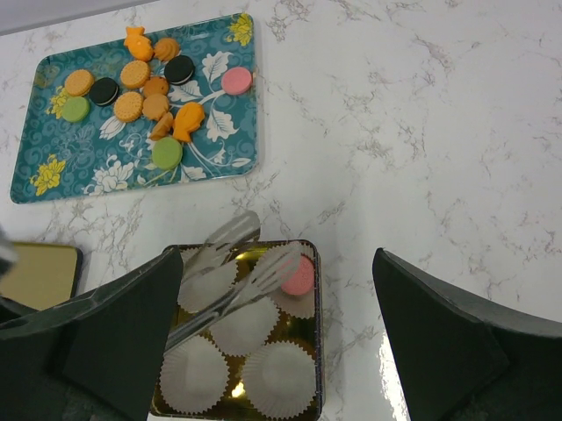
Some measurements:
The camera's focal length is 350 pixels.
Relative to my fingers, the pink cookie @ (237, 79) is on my left.
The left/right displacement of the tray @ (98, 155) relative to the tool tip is 10.2 inches to the left.
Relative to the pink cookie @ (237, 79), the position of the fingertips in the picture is lower.
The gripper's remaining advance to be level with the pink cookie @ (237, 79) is 14.6 inches.
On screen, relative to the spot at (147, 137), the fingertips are lower.
